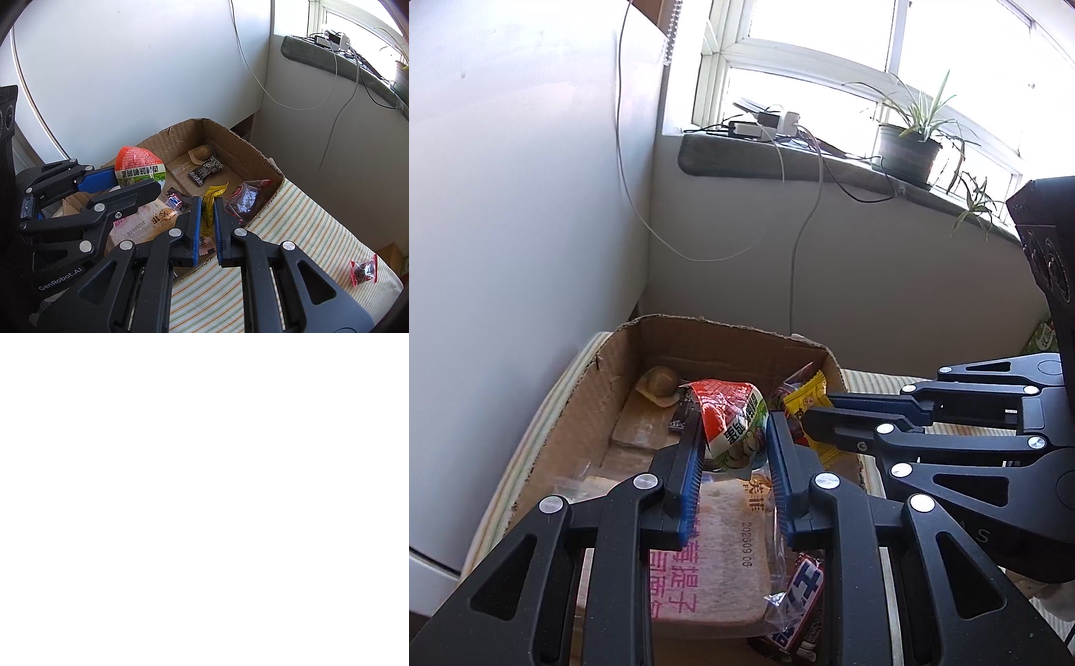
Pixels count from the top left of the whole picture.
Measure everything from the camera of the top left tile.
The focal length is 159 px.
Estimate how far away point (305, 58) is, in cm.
32.5
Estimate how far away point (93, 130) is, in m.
0.217
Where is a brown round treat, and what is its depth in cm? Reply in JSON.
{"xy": [202, 153], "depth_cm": 25.1}
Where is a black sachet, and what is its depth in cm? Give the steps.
Position in the image: (206, 171)
Edge pixels: (192, 180), (218, 160)
Apparent size = sqrt((218 - 192)^2 + (180 - 160)^2) = 33 px
Real size ≈ 5.0 cm
Depth = focal length * real size / apparent size = 159 * 5.0 / 33 = 24.1 cm
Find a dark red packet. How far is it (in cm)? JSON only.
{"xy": [246, 199], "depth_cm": 16.7}
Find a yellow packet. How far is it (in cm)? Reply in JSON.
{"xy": [210, 202], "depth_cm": 11.5}
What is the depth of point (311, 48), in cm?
28.8
